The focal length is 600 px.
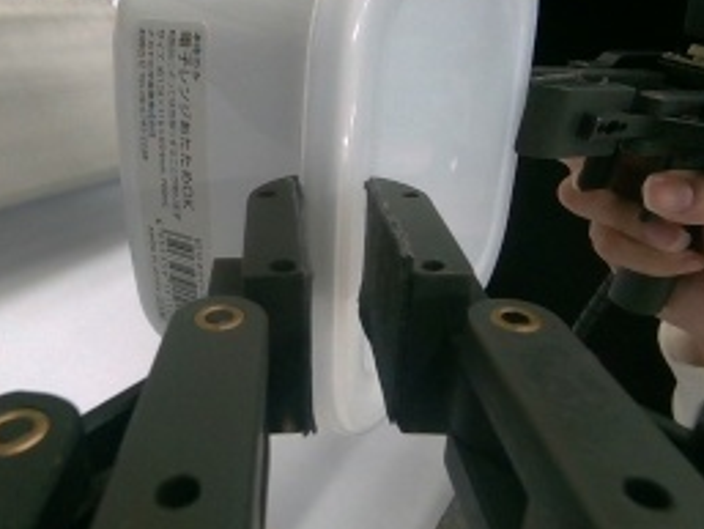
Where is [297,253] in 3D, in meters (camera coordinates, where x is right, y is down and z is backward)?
(-0.008, -0.002, -0.089)

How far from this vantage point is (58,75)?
1.219ft

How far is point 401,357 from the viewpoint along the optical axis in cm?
8.9

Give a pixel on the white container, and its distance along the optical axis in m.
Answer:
(330, 67), 0.118 m

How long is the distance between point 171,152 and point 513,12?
0.112 meters

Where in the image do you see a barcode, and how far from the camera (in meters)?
[182,264], 0.169 meters

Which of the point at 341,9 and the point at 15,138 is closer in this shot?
the point at 341,9

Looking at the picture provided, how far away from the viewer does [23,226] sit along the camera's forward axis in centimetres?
31.7

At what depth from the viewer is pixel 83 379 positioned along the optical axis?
0.297 meters

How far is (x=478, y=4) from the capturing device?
6.81 inches

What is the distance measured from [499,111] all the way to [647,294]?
135 millimetres

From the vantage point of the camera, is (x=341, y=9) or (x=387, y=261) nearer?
(x=387, y=261)

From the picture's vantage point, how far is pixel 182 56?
151mm

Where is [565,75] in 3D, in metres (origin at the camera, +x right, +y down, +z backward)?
(0.078, -0.070, -0.224)

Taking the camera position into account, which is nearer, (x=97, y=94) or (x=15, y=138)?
(x=15, y=138)

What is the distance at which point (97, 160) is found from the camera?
356mm

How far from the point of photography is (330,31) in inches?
4.60

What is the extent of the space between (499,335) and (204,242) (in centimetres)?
10.8

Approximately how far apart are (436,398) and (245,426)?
40 mm
